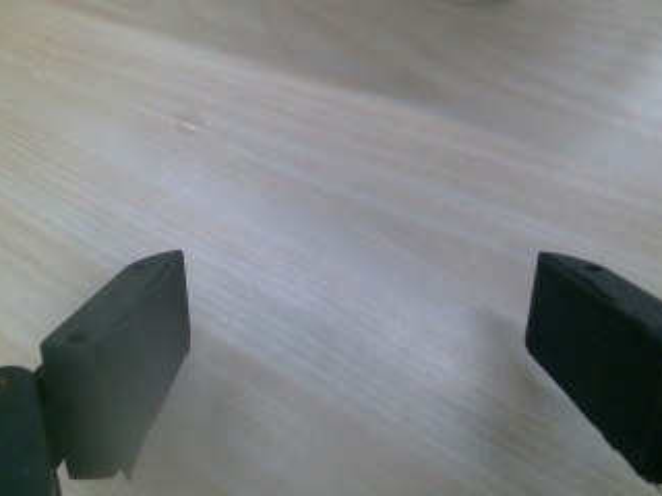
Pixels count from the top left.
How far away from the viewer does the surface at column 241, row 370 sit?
Depth: 4.6 inches.
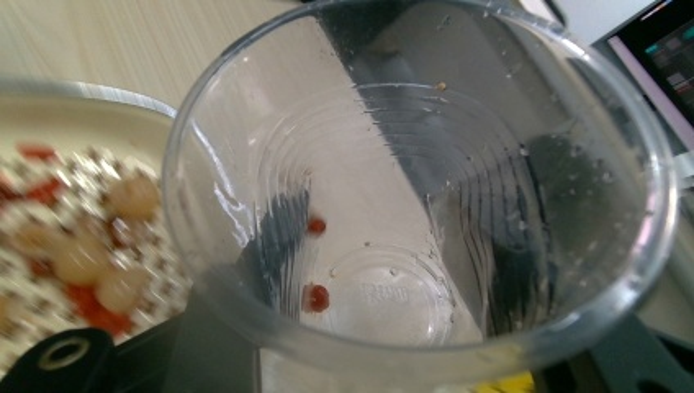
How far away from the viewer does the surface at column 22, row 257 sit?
Depth: 5.8 inches.
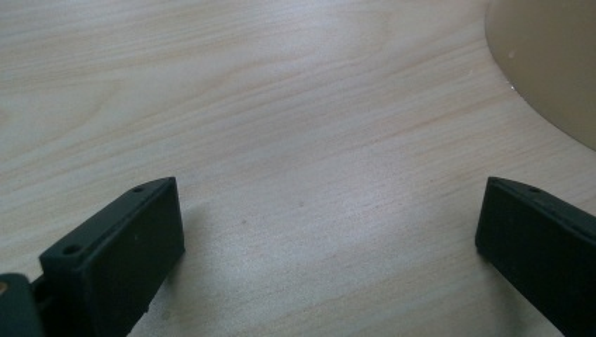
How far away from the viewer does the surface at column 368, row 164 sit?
Depth: 5.0 inches.
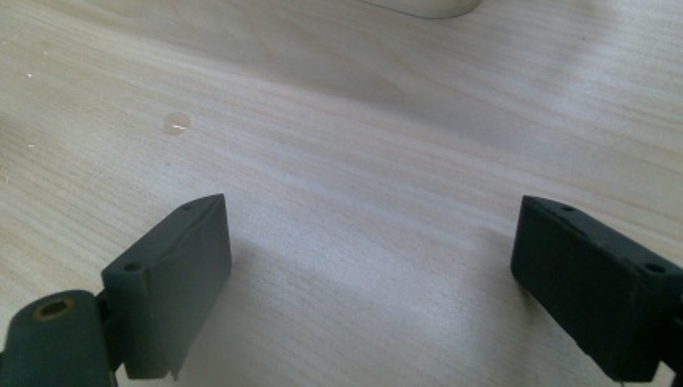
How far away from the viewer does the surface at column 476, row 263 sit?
Depth: 4.2 inches.
